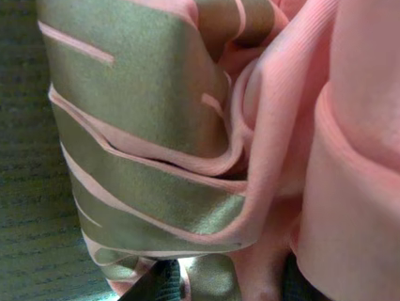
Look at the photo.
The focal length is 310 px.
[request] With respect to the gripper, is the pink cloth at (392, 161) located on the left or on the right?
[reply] Right
